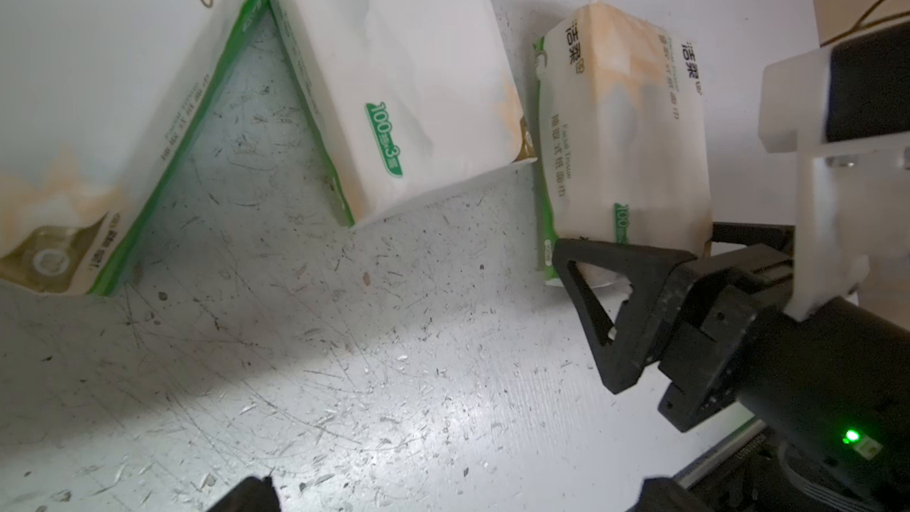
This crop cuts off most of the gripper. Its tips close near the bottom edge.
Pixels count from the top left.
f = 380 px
Operator: The white tissue pack @ column 382, row 6 - right of the hand or not? (yes/no)
Robot: No.
Operator: In the gripper's own frame, what's the up/down move from the current aim to the white tissue pack @ column 382, row 6?
Robot: 4.3 inches up.
Operator: How far must I push the gripper forward so the fingertips line up with the white tissue pack @ column 382, row 6?
Robot: About 4.5 inches.
